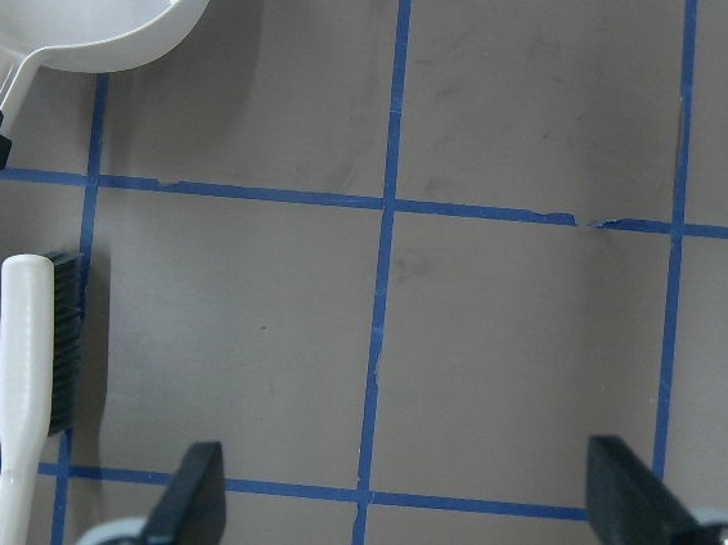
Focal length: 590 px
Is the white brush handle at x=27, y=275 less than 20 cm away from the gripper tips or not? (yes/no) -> No.
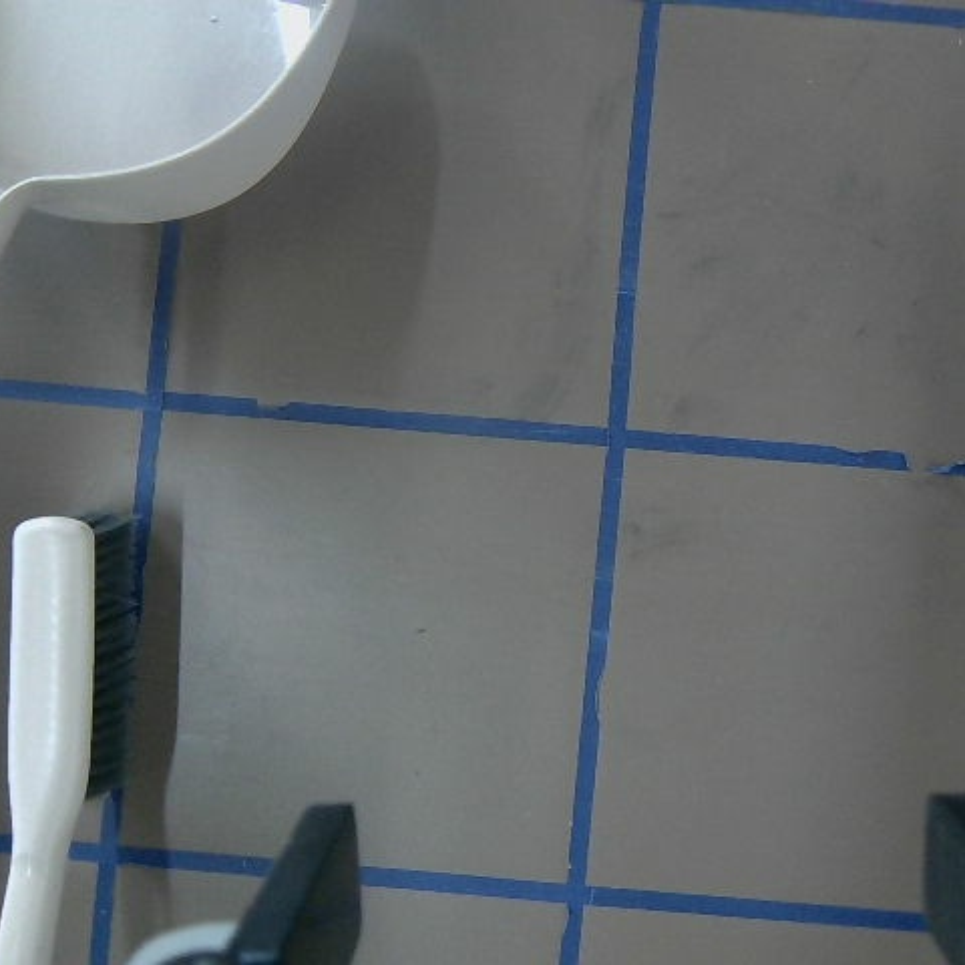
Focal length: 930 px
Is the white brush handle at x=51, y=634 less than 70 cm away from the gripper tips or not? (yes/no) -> Yes.
